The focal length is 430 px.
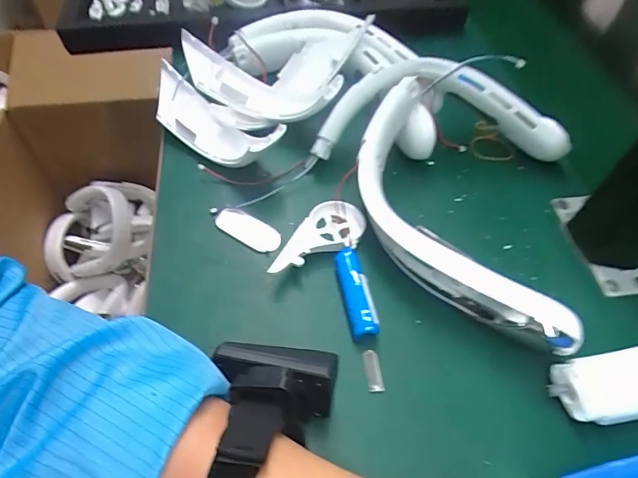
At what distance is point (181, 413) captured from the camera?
197 millimetres

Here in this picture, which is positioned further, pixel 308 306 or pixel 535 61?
pixel 535 61

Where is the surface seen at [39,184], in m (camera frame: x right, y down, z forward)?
(-0.752, -0.148, 1.169)

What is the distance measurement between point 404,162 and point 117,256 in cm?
100.8

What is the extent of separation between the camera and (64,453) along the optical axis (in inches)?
7.61

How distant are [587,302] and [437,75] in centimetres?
22.5

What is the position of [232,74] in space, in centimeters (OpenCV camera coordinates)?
(-9.9, -18.9, 49.8)

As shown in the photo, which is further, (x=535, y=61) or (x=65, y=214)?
(x=65, y=214)

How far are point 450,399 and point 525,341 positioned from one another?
7.0 centimetres

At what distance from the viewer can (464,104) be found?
1.469 ft

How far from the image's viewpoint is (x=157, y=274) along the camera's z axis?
13.52 inches

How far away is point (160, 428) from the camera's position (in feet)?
0.636

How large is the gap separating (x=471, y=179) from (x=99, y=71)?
0.965 meters

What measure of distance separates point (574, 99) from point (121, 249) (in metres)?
1.105

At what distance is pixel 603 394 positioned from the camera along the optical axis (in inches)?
11.00

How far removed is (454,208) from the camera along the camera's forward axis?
1.310 ft

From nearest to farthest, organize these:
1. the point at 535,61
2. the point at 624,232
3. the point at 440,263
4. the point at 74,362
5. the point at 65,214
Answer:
the point at 74,362
the point at 440,263
the point at 624,232
the point at 535,61
the point at 65,214

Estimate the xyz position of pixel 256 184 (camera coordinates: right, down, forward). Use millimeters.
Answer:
(-60, -52, 413)

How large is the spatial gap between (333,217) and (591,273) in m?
0.218

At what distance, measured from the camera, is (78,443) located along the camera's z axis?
19.5 centimetres

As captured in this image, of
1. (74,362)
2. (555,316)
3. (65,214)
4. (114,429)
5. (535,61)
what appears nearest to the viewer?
(114,429)

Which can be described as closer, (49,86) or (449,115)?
(449,115)

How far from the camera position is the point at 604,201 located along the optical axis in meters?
0.341
